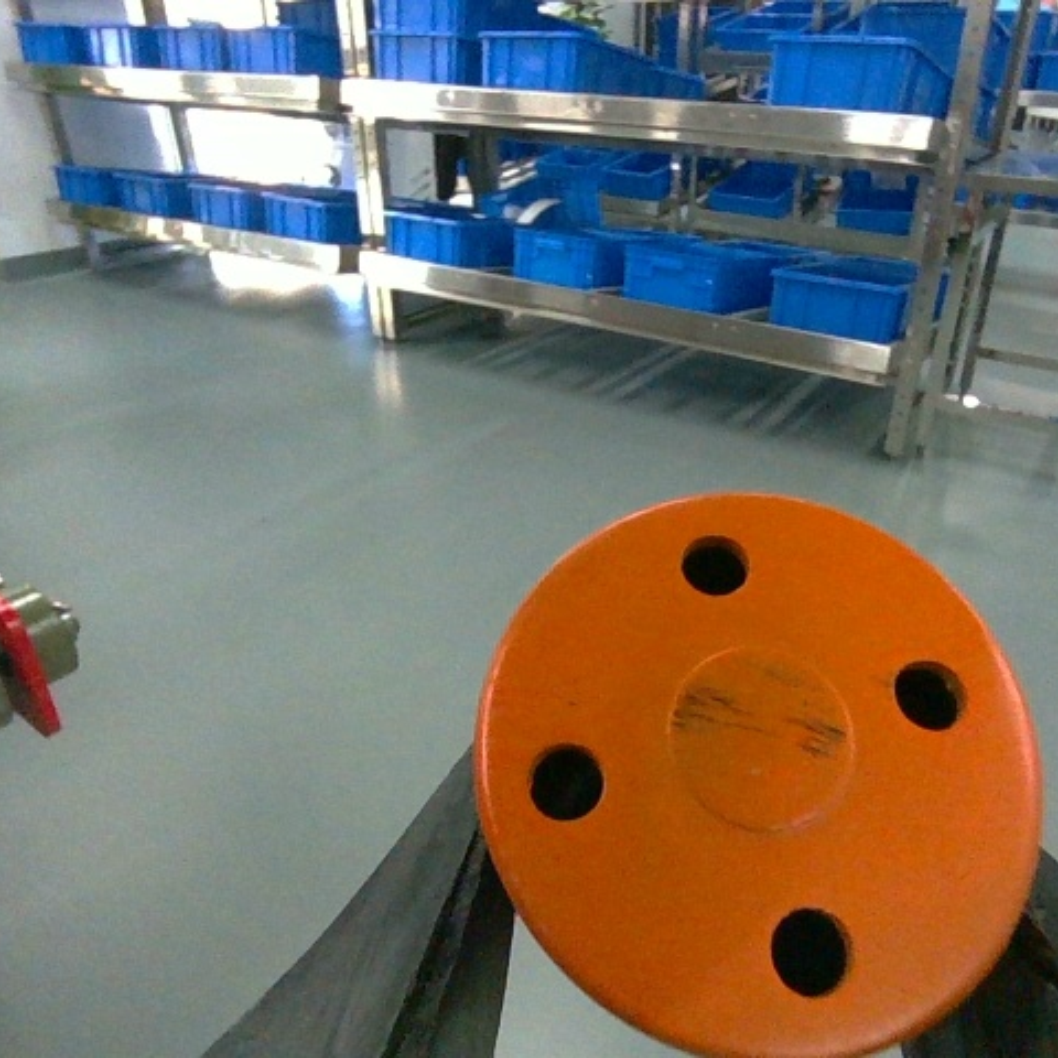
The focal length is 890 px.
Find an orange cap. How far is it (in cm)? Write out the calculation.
Pixel: (763, 763)
Edge pixels: (479, 776), (1039, 776)
Apparent size = 1039 - 479 = 560 px
Real size ≈ 4.2 cm
Distance = focal length · real size / apparent size = 890 · 4.2 / 560 = 6.7 cm
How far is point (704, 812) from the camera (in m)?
0.067
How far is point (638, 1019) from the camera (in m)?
0.062
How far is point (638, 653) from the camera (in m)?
0.070
